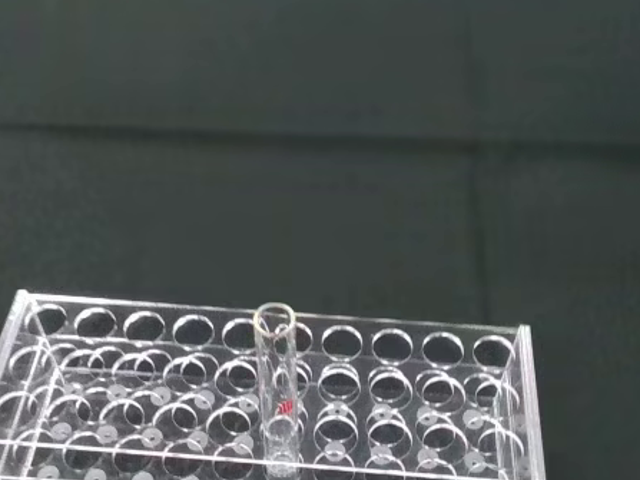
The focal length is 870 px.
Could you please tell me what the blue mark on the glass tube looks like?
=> The mark on the tube is actually red, not blue, and looks like a small printed patch.
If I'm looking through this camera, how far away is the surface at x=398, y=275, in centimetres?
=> It's roughly 53.5 centimeters from the lens.
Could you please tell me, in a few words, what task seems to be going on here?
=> Handling a test tube in a rack
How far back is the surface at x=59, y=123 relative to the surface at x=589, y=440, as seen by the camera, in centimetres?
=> The gap is 14.9 centimeters.
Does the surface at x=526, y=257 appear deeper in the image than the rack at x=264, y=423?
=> yes
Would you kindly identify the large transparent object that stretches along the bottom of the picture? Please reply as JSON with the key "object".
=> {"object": "clear plastic test tube rack"}
